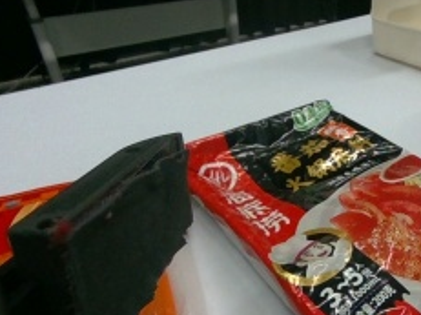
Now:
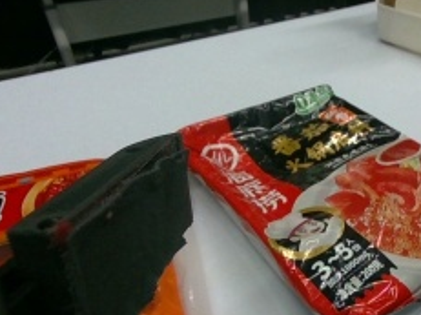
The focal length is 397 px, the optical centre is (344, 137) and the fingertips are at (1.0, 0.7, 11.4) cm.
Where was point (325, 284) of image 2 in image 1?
[335, 313]
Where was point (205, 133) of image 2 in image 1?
[201, 152]
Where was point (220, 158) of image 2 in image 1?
[218, 178]
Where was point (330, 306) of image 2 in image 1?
out of view
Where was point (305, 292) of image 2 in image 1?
out of view
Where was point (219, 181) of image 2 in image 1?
[218, 202]
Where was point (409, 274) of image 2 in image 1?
out of view
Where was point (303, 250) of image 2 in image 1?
[310, 276]
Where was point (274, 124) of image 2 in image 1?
[272, 141]
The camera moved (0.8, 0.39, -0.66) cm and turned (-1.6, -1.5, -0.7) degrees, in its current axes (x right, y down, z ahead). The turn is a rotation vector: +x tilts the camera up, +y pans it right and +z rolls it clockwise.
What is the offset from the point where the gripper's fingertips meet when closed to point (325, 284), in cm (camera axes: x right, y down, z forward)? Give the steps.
In image 1: (335, 313)
Lens distortion: small
Corrected for the turn = (335, 313) rotated by (1.6, 1.5, 0.7) degrees = (343, 300)
Parallax in x = 343 − 325 = 18 px
Pixels from centre = 343 − 344 = -1 px
Depth = (focal length × move right − pixels from centre × move ahead) / parallax = (397 × 0.8 − (-1) × (-0.66)) / 18 = (317.6 − 0.66) / 18 = 316.94 / 18 = 17.6 cm
Right of the camera = (x − centre x) × depth / focal length = (325 − 344) × 17.6 / 397 = -0.8 cm
Down from the camera = (y − centre y) × depth / focal length = (284 − 137) × 17.6 / 397 = 6.5 cm
From the fingertips = (right, down, depth) − fingertips = (-0.8, 6.5, 17.6) − (1.0, 0.7, 11.4) = (-1.8, 5.8, 6.2) cm
Between the fingers? no
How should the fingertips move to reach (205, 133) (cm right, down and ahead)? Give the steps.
In image 1: (201, 152)
Lens distortion: small
Corrected for the turn = (201, 152) rotated by (1.6, 1.5, 0.7) degrees = (213, 139)
Parallax in x = 213 − 205 = 8 px, too small to triangulate
Estimated depth ≈ 28.3 cm
Right of the camera = (x − centre x) × depth / focal length = (205 − 344) × 28.3 / 397 = -9.9 cm
Down from the camera = (y − centre y) × depth / focal length = (133 − 137) × 28.3 / 397 = -0.3 cm
From the fingertips = (right, down, depth) − fingertips = (-9.9, -0.3, 28.3) − (1.0, 0.7, 11.4) = (-10.9, -1.0, 16.9) cm
Between the fingers? no
